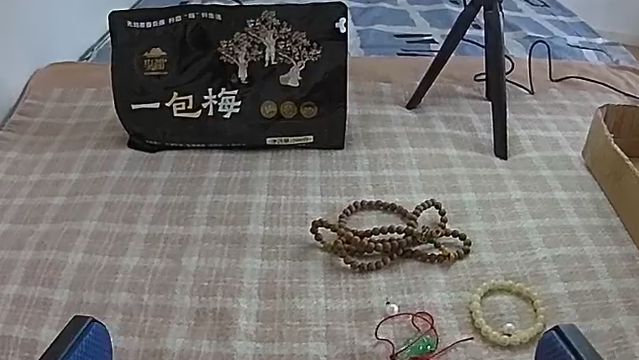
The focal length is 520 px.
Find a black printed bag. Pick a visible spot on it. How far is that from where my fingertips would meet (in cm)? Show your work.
Where the fingertips would meet: pixel (316, 312), depth ≈ 13.1 cm
Black printed bag: pixel (196, 73), depth ≈ 48.9 cm
Forward = object depth - fingertip depth = 48.9 - 13.1 = 35.8 cm
Right of the fingertips ≈ -11.7 cm
Down from the fingertips ≈ -13.6 cm
Total distance = √(forward² + right² + down²) = √(35.8² + (-11.7)² + (-13.6)²) = 40.0 cm
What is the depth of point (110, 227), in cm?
41.8
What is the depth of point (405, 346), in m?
0.322
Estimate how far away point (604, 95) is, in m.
0.650
